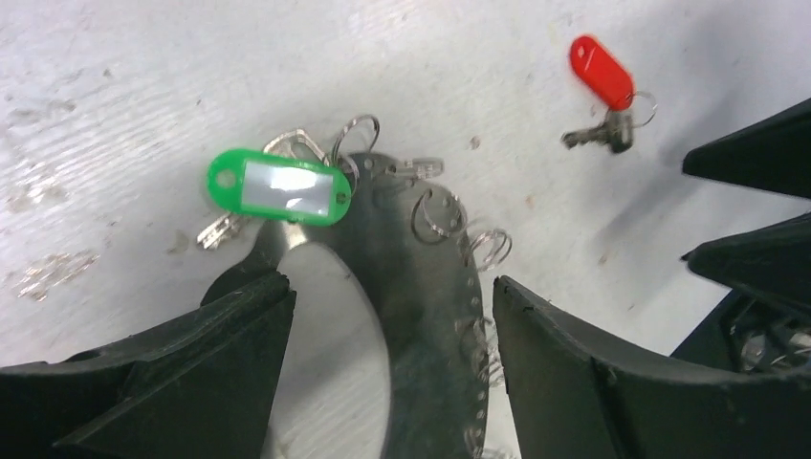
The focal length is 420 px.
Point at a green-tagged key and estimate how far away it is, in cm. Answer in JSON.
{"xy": [263, 185], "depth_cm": 14.2}
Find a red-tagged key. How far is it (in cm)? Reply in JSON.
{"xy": [598, 69], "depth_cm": 20.7}
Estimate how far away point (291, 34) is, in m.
0.14
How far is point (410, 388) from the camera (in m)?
0.18
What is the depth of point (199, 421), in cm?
8.4
